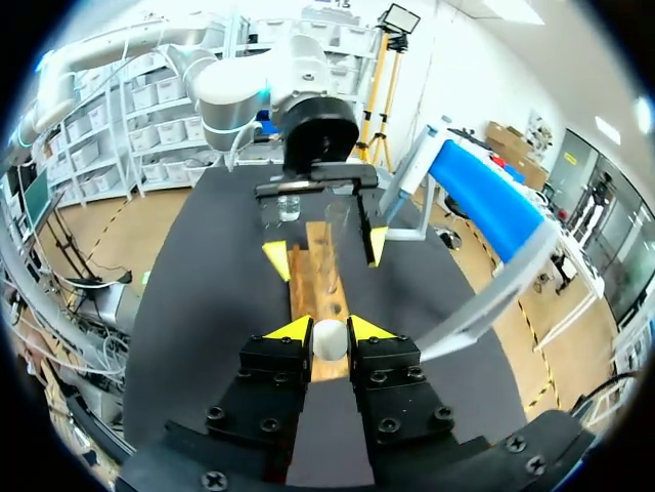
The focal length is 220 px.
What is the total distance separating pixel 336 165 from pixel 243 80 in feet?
0.62

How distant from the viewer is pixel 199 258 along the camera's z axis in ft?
1.25

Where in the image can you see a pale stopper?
(328, 339)

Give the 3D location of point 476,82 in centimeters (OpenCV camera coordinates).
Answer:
(194.5, -210.3, 181.9)

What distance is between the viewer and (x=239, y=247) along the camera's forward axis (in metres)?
0.42

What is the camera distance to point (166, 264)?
1.149ft

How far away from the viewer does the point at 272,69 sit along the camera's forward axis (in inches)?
9.13

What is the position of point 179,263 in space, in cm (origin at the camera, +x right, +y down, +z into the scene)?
(-31.1, 5.1, 36.0)

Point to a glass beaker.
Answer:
(289, 210)

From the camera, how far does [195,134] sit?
1.48 meters

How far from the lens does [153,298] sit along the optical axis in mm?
290

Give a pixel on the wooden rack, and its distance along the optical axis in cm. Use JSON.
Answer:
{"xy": [315, 275], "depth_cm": 28.9}

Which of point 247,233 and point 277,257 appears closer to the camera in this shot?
point 277,257

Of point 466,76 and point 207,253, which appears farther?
point 466,76

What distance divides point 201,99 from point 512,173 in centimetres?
220.3

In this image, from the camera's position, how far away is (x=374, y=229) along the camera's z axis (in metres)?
0.22

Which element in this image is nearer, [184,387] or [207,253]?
[184,387]

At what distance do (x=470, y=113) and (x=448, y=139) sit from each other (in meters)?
2.99

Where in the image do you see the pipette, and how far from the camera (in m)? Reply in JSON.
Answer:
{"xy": [415, 165], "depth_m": 0.312}

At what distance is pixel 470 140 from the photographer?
173.2 centimetres

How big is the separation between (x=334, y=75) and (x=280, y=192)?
164.5cm
